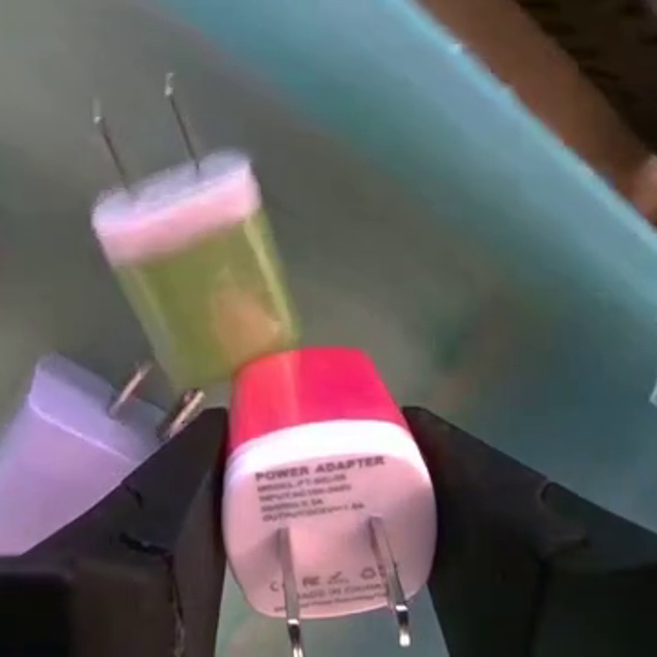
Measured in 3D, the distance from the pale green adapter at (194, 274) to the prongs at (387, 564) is 0.05 meters.
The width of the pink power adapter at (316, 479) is 0.03 meters.
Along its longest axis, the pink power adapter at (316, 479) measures 0.04 meters.
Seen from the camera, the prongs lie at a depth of 0.08 meters.
